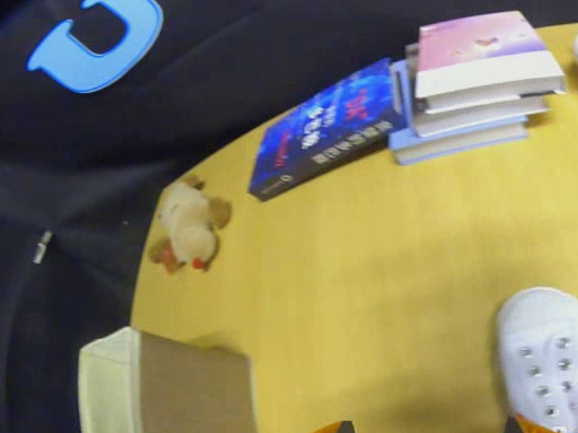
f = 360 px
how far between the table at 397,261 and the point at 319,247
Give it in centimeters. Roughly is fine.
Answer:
Roughly 12 cm.
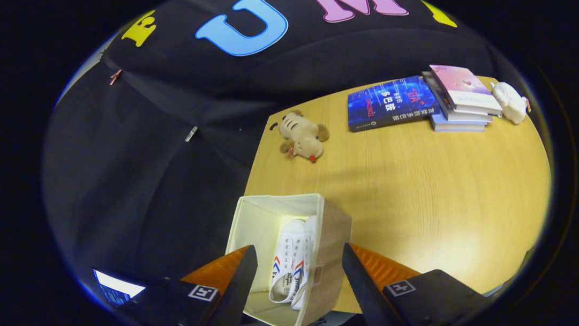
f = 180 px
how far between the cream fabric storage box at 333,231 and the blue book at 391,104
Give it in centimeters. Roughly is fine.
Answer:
Roughly 40 cm.
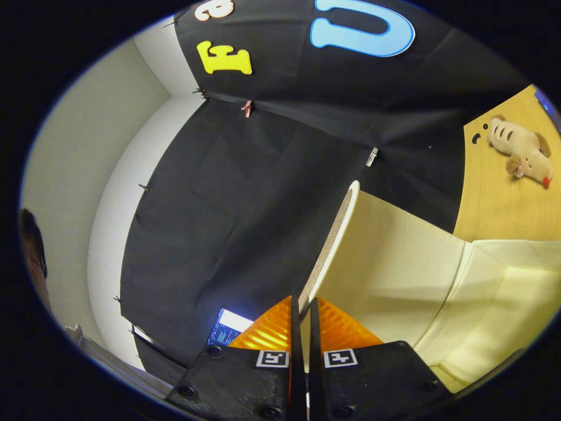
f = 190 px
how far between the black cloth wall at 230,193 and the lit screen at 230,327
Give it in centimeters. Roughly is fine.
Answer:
Roughly 70 cm.
